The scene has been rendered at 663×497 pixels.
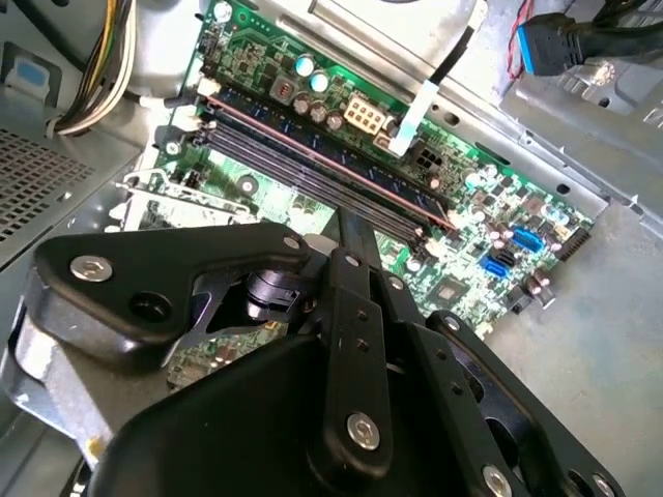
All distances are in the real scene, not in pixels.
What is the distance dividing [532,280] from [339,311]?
8.58 inches

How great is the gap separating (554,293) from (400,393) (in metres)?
0.216

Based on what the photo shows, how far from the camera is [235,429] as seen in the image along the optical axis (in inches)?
2.39

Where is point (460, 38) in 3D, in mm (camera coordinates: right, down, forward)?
(63, -101, 196)

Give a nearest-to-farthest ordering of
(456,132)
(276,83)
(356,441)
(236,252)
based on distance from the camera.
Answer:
(356,441) < (236,252) < (276,83) < (456,132)

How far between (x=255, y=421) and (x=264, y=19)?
18.4 centimetres

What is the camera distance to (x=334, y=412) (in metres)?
0.063

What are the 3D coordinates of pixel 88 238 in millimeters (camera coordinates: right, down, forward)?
(-43, -2, 72)

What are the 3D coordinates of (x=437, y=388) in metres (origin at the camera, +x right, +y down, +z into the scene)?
(0.021, 0.027, 0.079)

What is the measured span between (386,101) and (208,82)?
88 mm

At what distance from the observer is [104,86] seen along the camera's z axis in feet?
0.650

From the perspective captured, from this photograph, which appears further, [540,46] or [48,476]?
[48,476]

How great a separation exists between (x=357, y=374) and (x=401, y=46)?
187mm

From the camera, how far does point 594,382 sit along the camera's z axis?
21.5 cm

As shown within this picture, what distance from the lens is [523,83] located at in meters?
0.205

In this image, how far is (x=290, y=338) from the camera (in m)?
0.087

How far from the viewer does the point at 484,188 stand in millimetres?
235

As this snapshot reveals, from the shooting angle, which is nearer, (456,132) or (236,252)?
(236,252)

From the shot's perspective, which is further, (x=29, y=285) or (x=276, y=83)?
(x=276, y=83)

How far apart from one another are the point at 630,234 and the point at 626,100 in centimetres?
12.0

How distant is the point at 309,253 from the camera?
0.392ft

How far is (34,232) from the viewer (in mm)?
148

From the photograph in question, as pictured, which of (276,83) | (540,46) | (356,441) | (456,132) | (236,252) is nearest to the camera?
(356,441)
